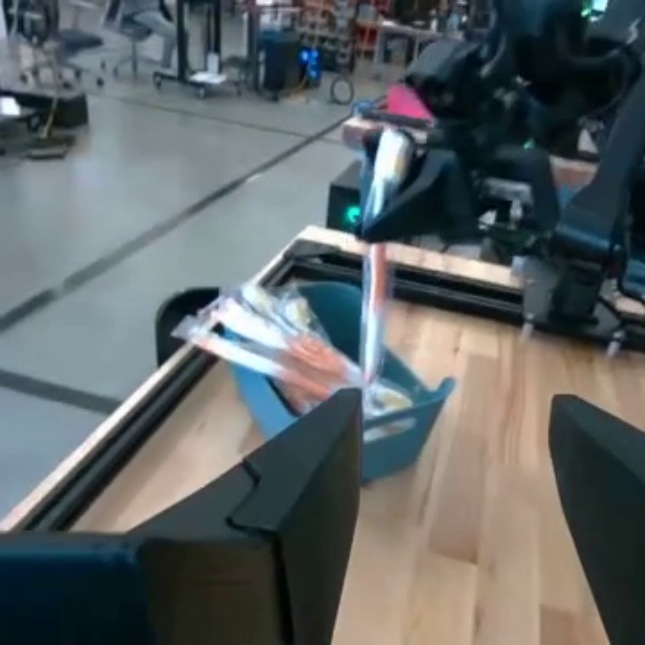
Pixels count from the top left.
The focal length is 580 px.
In this camera frame, is the teal bin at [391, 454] above or below where the gripper is pointing, i.e. should it move up or down?
(A) down
(B) up
A
Relative to where the hand is now, is the teal bin left or right?
(A) right
(B) left
B
How far should the end effector advance along its axis to be level with the teal bin?
(A) 50 centimetres
(B) 30 centimetres
B
